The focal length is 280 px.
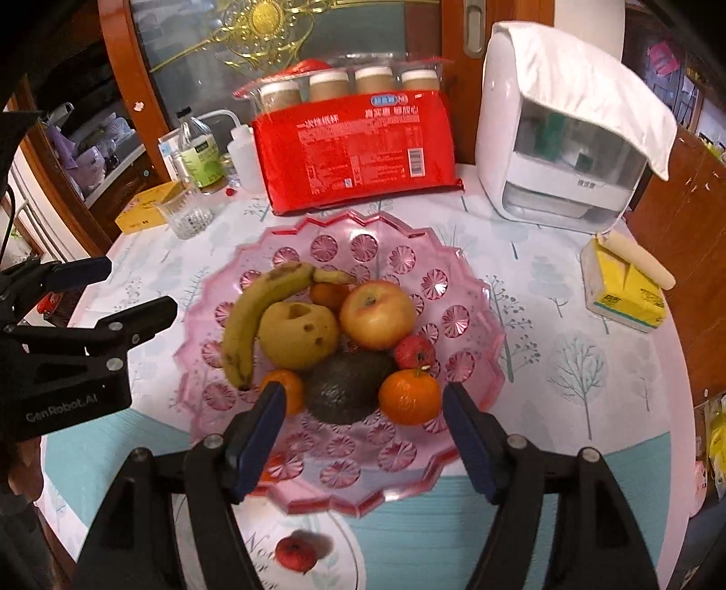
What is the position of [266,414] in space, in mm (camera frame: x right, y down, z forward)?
(-36, 37, 92)

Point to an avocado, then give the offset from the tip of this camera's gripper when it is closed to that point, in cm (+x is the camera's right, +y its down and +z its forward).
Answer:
(347, 386), offset (-1.3, 1.9, 7.1)

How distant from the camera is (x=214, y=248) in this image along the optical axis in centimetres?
37.7

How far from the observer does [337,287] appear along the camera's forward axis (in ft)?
0.852

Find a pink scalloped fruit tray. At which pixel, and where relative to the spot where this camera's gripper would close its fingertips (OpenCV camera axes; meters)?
(386, 236), offset (0.022, -0.114, 0.147)

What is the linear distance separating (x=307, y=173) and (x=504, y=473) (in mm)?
378

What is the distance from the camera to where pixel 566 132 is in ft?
0.718

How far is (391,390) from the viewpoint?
0.186m

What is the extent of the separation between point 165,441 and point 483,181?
56.2 cm

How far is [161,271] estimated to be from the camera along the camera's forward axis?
14.44 inches

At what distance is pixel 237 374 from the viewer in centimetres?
20.7

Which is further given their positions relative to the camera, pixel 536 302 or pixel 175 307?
pixel 536 302

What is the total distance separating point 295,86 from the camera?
0.898ft

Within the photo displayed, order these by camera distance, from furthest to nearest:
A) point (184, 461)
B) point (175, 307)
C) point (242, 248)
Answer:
point (242, 248) → point (175, 307) → point (184, 461)

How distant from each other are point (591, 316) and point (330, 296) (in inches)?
12.62

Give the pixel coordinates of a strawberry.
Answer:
(297,552)

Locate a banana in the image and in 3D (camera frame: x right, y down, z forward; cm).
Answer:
(254, 308), at (-9.9, -0.3, 23.8)

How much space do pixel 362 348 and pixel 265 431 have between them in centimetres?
14.3

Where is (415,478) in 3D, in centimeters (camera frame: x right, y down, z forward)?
(3.2, 10.3, 14.8)

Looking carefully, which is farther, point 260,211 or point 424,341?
point 260,211

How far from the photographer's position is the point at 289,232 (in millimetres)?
280

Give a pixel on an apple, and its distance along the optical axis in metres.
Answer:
[377, 313], 0.220 metres

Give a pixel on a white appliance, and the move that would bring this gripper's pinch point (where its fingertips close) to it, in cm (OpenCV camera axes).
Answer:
(563, 131), offset (24.5, -25.9, 9.0)
